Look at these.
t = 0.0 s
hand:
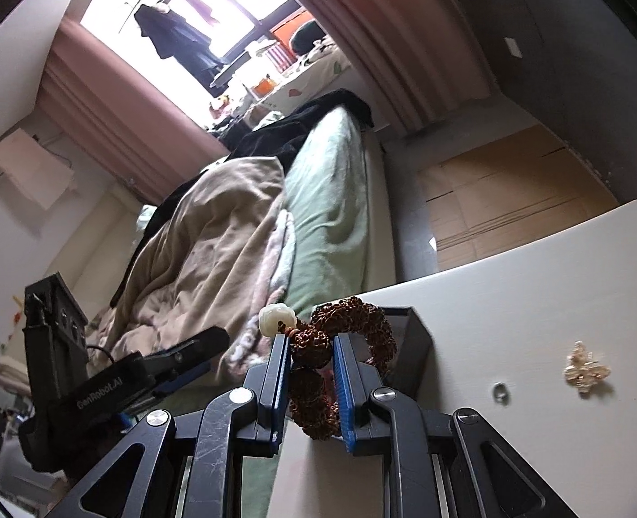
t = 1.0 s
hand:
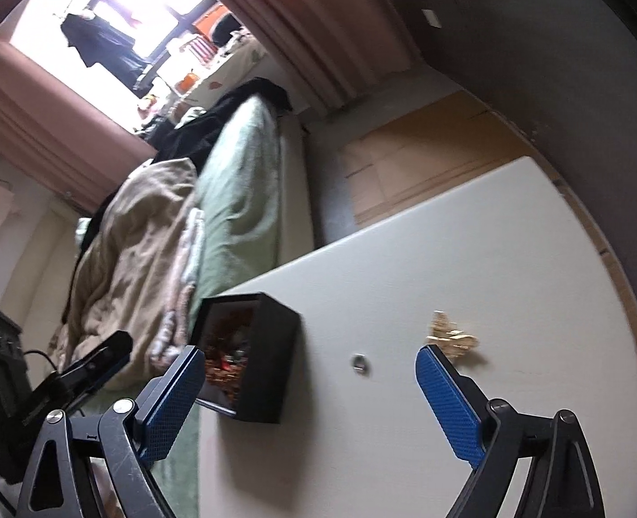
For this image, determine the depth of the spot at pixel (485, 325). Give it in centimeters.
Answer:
17.3 centimetres.
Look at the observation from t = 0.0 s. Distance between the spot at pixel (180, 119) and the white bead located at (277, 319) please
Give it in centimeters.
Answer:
187.4 centimetres.
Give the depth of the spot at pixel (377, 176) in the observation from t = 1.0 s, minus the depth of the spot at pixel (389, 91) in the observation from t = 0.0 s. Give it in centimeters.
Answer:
-20.8 centimetres.
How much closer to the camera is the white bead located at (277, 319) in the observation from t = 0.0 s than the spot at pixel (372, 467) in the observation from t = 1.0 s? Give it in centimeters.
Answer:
2.5 centimetres.
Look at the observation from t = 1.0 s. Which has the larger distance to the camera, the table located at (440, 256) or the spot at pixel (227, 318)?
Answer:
The spot at pixel (227, 318).
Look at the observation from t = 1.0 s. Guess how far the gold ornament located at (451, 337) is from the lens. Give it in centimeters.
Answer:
18.1 centimetres.
